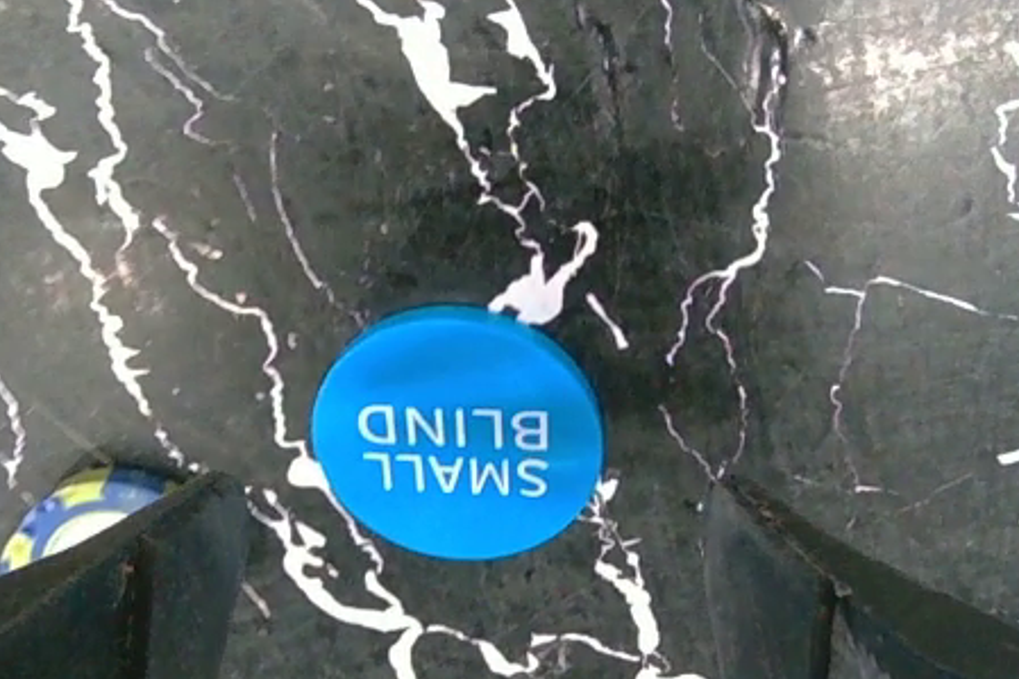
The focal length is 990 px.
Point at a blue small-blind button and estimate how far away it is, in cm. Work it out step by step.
Position in the image: (455, 416)
Opposite edges: (312, 433), (602, 433)
Size in the image = 602 - 312 = 290 px
Real size ≈ 5.0 cm
Distance = focal length × real size / size in the image = 990 × 5.0 / 290 = 17.1 cm
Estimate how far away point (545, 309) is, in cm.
15.9
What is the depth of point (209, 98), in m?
0.146
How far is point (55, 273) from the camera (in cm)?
16.4
